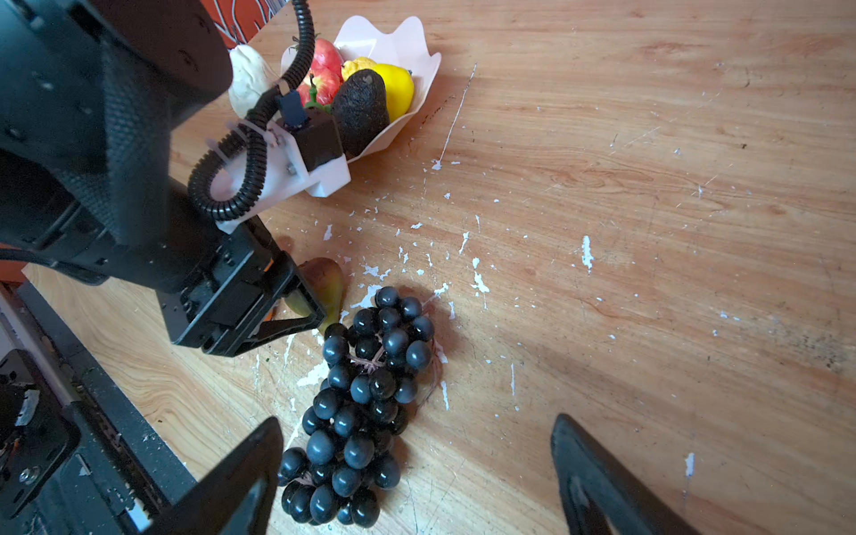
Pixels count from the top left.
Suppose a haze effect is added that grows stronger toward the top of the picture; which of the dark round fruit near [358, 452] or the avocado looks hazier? the avocado
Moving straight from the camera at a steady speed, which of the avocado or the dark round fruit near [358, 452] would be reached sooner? the dark round fruit
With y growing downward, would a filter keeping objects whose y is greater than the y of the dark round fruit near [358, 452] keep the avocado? no
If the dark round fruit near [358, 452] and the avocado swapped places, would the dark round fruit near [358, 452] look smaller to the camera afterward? yes
